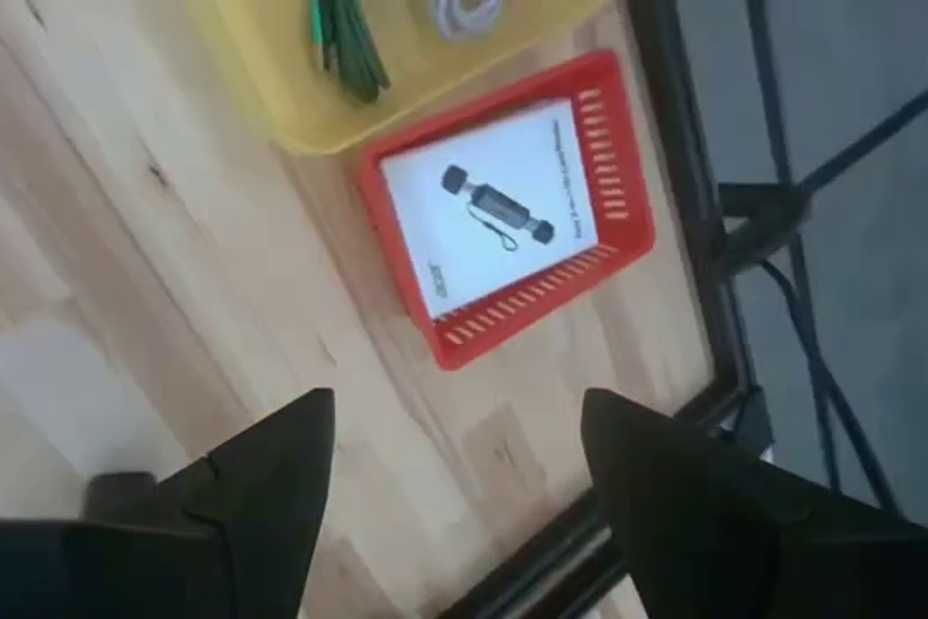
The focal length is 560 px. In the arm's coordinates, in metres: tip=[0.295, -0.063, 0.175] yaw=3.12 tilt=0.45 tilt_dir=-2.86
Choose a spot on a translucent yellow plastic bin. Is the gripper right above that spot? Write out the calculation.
Translucent yellow plastic bin: pixel (308, 114)
Spot straight below the gripper: (266, 268)
Error right in the image ≈ 0.024 m
Error up in the image ≈ 0.076 m
Image right, in the arm's axes = (cos(yaw), sin(yaw)) = (cos(3.12), sin(3.12)) = (-1.000, 0.022)
Image up, in the arm's axes = (-sin(yaw), cos(yaw)) = (-0.022, -1.000)
Move = error right × image right + error up × image up = 0.024 × (-1.000, 0.022) + 0.076 × (-0.022, -1.000) = (-0.026, -0.075) m
New position = tip + move = (0.295, -0.063) + (-0.026, -0.075) = (0.269, -0.138) m
Length of the move = √((-0.026)² + (-0.075)²) = 0.079 m
Lined up (within 0.02 m)? 0.079 ≥ 0.02, so no
